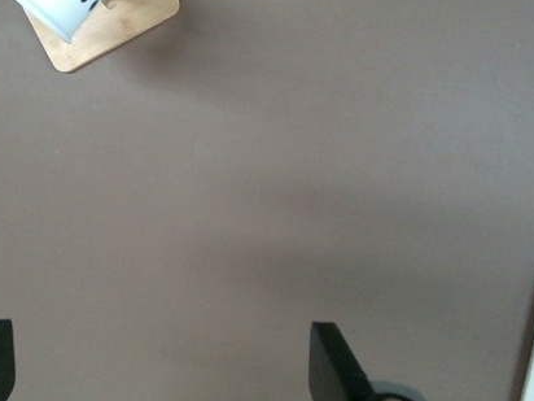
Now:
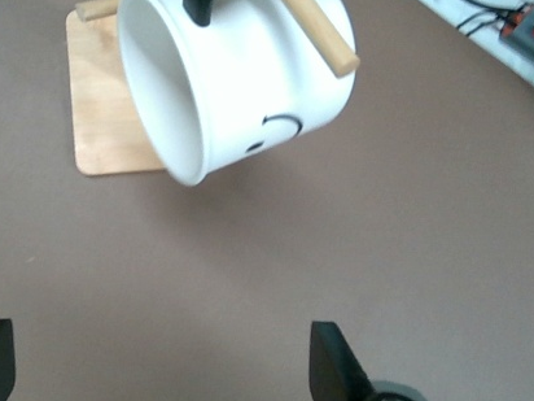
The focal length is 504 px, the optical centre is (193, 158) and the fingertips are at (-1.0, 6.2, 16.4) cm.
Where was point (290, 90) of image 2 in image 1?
out of view
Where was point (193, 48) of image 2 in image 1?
out of view
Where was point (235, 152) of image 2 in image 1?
[74, 8]
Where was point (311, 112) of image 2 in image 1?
out of view
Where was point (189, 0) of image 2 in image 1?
out of view
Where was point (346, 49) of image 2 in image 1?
out of view
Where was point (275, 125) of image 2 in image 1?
out of view
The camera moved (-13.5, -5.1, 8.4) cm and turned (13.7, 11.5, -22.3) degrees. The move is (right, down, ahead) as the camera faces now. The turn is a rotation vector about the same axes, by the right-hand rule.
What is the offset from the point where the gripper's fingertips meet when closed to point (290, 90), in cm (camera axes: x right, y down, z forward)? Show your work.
Same point in image 1: out of view, so can't triangulate
Estimated depth ≈ 22.0 cm
Right of the camera = (x − centre x) × depth / focal length = (290 − 193) × 22.0 / 504 = 4.2 cm
Down from the camera = (y − centre y) × depth / focal length = (90 − 158) × 22.0 / 504 = -3.0 cm
From the fingertips = (right, down, depth) − fingertips = (4.2, -3.0, 22.0) − (-1.0, 6.2, 16.4) = (5.2, -9.2, 5.6) cm
Between the fingers? no
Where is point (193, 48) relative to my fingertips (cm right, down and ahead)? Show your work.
Same point in image 1: out of view, so can't triangulate
Estimated depth ≈ 20.4 cm
Right of the camera = (x − centre x) × depth / focal length = (193 − 193) × 20.4 / 504 = 0.0 cm
Down from the camera = (y − centre y) × depth / focal length = (48 − 158) × 20.4 / 504 = -4.5 cm
From the fingertips = (right, down, depth) − fingertips = (0.0, -4.5, 20.4) − (-1.0, 6.2, 16.4) = (1.0, -10.7, 4.0) cm
Between the fingers? no
